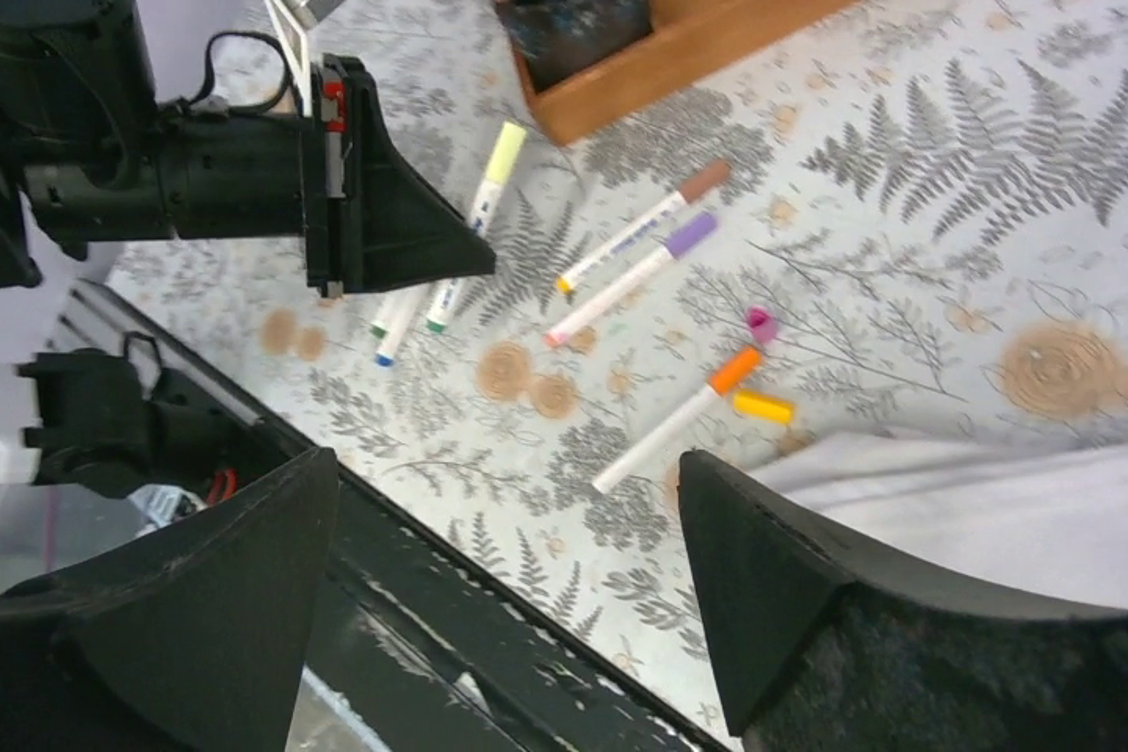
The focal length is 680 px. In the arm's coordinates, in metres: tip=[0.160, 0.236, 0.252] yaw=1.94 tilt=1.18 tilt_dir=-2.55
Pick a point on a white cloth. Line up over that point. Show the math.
White cloth: pixel (1045, 524)
Going straight down, the gripper lands at: (730, 517)
Offset right in the picture ≈ 0.131 m
Offset up in the picture ≈ -0.007 m
Picture right, in the arm's axes = (cos(yaw), sin(yaw)) = (cos(1.94), sin(1.94)) = (-0.361, 0.933)
Picture up, in the arm's axes = (-sin(yaw), cos(yaw)) = (-0.933, -0.361)
Move = offset right × picture right + offset up × picture up = 0.131 × (-0.361, 0.933) + (-0.007) × (-0.933, -0.361) = (-0.041, 0.125) m
New position = tip + move = (0.160, 0.236) + (-0.041, 0.125) = (0.119, 0.361) m
Length of the move = √((-0.041)² + 0.125²) = 0.132 m
Lined up to begin with (within 0.02 m)? 0.132 ≥ 0.02, so no
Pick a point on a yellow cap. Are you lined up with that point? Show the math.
Yellow cap: pixel (760, 406)
Going straight down, the gripper lands at: (730, 517)
Offset right in the picture ≈ 0.021 m
Offset up in the picture ≈ 0.057 m
Picture right, in the arm's axes = (cos(yaw), sin(yaw)) = (cos(1.94), sin(1.94)) = (-0.361, 0.933)
Picture up, in the arm's axes = (-sin(yaw), cos(yaw)) = (-0.933, -0.361)
Move = offset right × picture right + offset up × picture up = 0.021 × (-0.361, 0.933) + 0.057 × (-0.933, -0.361) = (-0.061, -0.001) m
New position = tip + move = (0.160, 0.236) + (-0.061, -0.001) = (0.099, 0.235) m
Length of the move = √((-0.061)² + (-0.001)²) = 0.061 m
Lined up (within 0.02 m)? 0.061 ≥ 0.02, so no
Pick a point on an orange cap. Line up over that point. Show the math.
Orange cap: pixel (741, 364)
Going straight down, the gripper lands at: (730, 517)
Offset right in the picture ≈ 0.013 m
Offset up in the picture ≈ 0.082 m
Picture right, in the arm's axes = (cos(yaw), sin(yaw)) = (cos(1.94), sin(1.94)) = (-0.361, 0.933)
Picture up, in the arm's axes = (-sin(yaw), cos(yaw)) = (-0.933, -0.361)
Move = offset right × picture right + offset up × picture up = 0.013 × (-0.361, 0.933) + 0.082 × (-0.933, -0.361) = (-0.081, -0.017) m
New position = tip + move = (0.160, 0.236) + (-0.081, -0.017) = (0.079, 0.219) m
Length of the move = √((-0.081)² + (-0.017)²) = 0.083 m
Lined up to begin with (within 0.02 m)? 0.083 ≥ 0.02, so no
